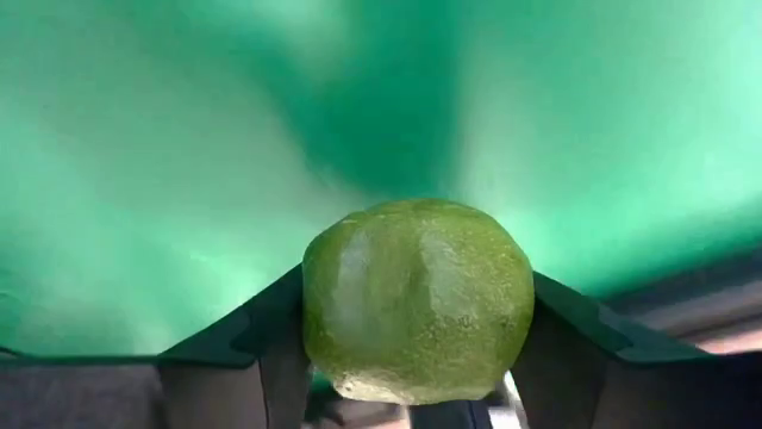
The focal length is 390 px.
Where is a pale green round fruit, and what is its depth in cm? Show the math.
Position in the image: (419, 290)
Endpoints: (304, 304), (533, 299)
Span in pixels = sqrt((533 - 304)^2 + (304 - 299)^2) = 229 px
Physical span: about 4.5 cm
Distance from the camera = focal length * physical span / span in pixels = 390 * 4.5 / 229 = 7.7 cm
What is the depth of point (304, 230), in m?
0.127
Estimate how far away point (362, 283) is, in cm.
7.3
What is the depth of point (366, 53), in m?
0.087
